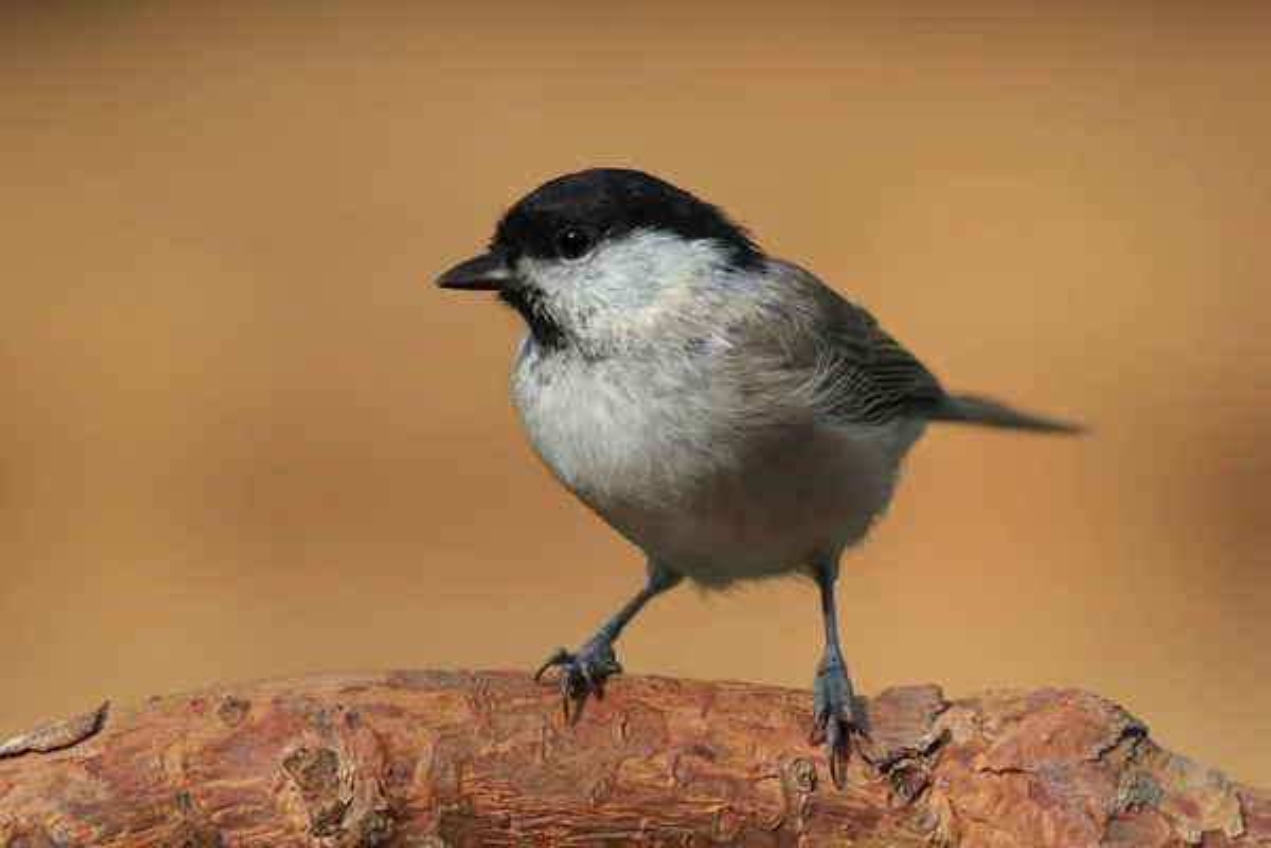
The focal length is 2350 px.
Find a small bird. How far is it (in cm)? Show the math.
Pixel: (704, 403)
Edges: (532, 193), (863, 734)
Apparent span = sqrt((863 - 532)**2 + (734 - 193)**2) = 634 px
Real span ~ 7.3 cm
Distance from the camera = focal length * real span / apparent span = 2350 * 7.3 / 634 = 27.1 cm
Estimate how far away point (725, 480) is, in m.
0.263
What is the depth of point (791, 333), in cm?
28.1
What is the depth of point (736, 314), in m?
0.273
